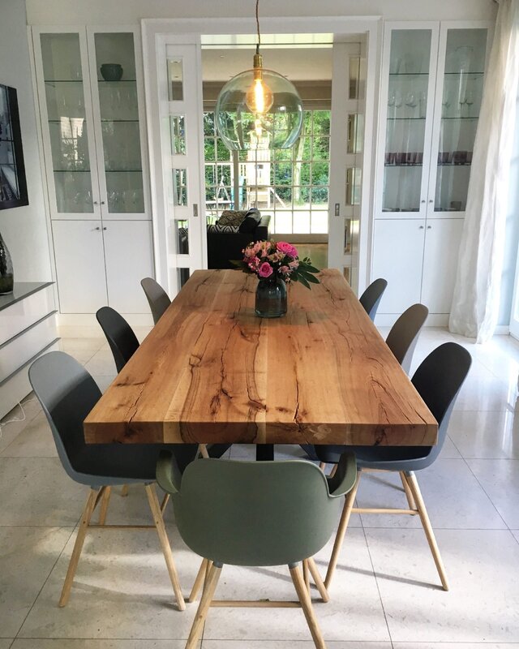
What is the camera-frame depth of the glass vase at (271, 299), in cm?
260.0
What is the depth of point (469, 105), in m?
4.746
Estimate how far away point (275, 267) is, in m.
2.494
